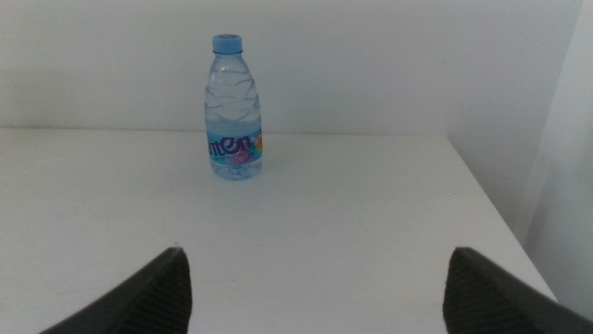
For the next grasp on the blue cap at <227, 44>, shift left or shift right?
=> left
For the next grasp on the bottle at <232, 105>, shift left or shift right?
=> left
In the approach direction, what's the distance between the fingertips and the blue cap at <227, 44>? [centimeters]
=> 37.7 cm
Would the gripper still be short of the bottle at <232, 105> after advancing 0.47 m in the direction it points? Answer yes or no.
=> no
